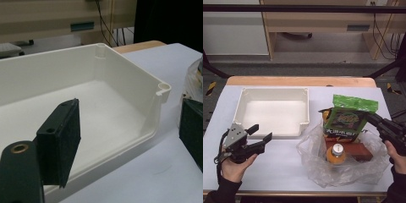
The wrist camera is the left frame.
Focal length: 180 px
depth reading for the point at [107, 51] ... 14.4 inches.
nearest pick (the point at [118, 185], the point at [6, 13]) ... The point at [118, 185].
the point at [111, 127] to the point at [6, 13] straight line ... 50.9 inches.
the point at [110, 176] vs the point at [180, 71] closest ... The point at [110, 176].
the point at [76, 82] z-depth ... 15.3 inches.
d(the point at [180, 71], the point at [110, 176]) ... 13.9 inches.
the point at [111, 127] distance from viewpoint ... 11.7 inches.
